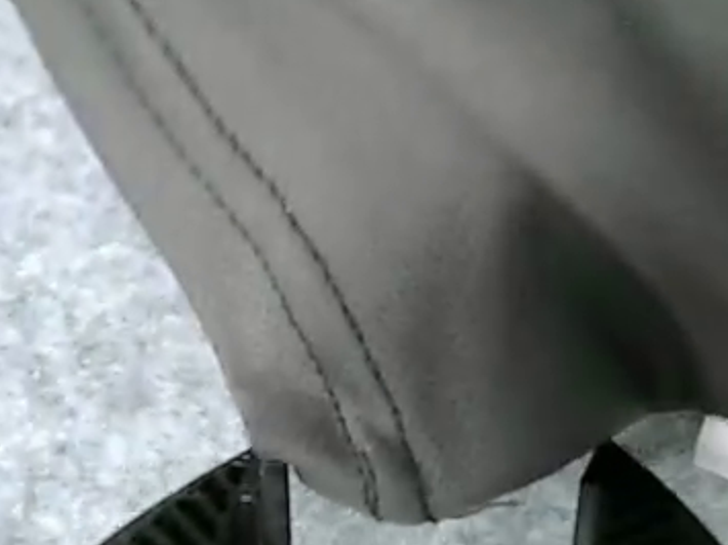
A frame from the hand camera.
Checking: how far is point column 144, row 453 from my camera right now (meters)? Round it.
Around 0.13 m
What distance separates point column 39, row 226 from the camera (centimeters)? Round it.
Around 11 cm
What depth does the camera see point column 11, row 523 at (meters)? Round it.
Around 0.14 m
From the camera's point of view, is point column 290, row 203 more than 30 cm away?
Nope
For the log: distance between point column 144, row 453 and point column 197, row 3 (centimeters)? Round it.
Around 6 cm
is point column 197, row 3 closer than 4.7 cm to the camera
Nope
